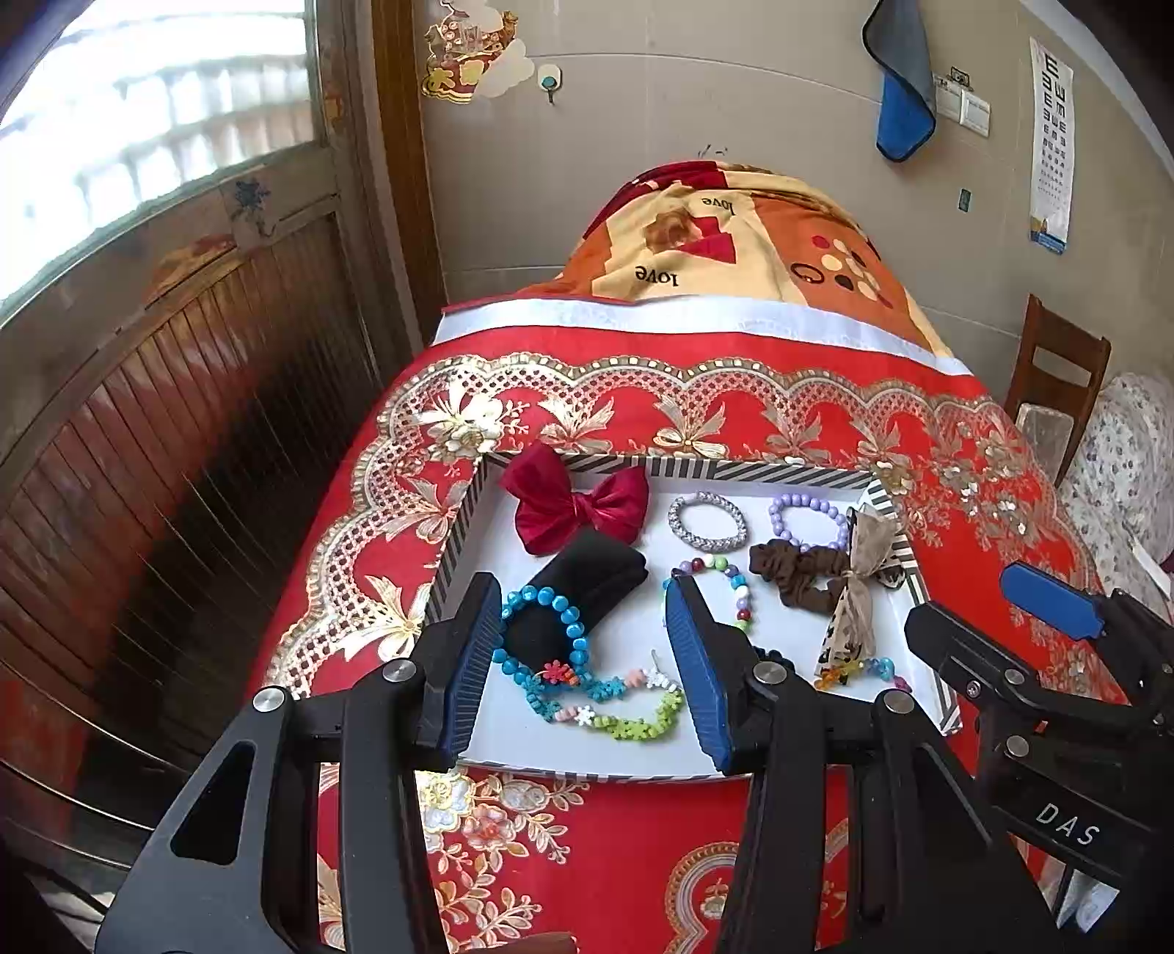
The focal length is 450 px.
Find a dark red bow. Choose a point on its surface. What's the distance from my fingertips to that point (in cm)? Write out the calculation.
Where the fingertips would meet: pixel (580, 599), depth ≈ 13.1 cm
Dark red bow: pixel (548, 518), depth ≈ 32.1 cm
Ahead = object depth − fingertip depth = 32.1 − 13.1 = 19.0 cm
Right of the fingertips ≈ -2.3 cm
Down from the fingertips ≈ -0.8 cm
Distance = √(ahead² + right² + down²) = √(19.0² + (-2.3)² + (-0.8)²) = 19.2 cm
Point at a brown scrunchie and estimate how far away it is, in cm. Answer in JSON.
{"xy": [776, 561], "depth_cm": 28.2}
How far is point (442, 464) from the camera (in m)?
0.39
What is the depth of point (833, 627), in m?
0.25
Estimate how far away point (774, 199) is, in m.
0.58
